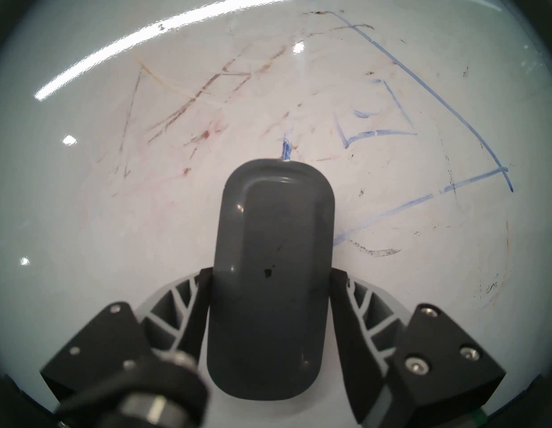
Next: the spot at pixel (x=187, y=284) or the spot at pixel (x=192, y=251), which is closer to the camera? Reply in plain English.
Going with the spot at pixel (x=187, y=284).
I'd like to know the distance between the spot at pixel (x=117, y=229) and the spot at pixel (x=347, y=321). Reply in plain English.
About 13.1 cm.
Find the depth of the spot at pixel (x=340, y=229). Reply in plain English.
Approximately 13.4 cm.
